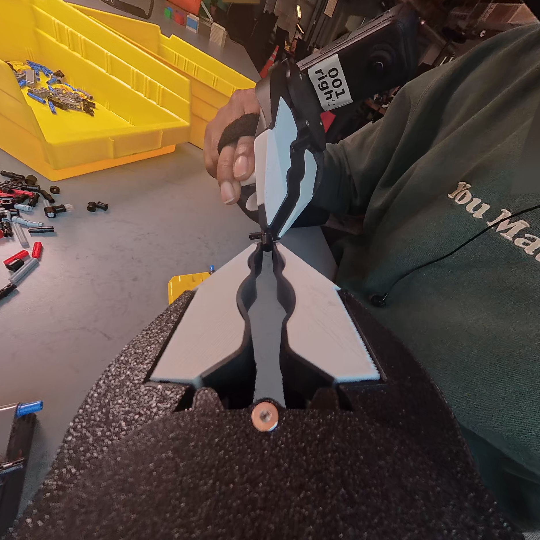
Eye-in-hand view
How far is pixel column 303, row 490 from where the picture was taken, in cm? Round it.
Pixel column 303, row 490 has a depth from the camera of 4 centimetres.
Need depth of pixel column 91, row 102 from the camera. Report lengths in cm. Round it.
From the viewpoint of this photo, pixel column 91, row 102 is 36 centimetres away.
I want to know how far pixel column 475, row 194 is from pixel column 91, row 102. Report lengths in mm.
The vector from pixel column 475, row 194 to pixel column 91, row 102 has a length of 523 millimetres.
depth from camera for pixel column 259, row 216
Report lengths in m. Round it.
Pixel column 259, row 216 appears at a camera distance of 0.15 metres.
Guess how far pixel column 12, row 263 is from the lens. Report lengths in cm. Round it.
Pixel column 12, row 263 lies at roughly 17 centimetres from the camera.
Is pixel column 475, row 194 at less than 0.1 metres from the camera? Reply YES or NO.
NO
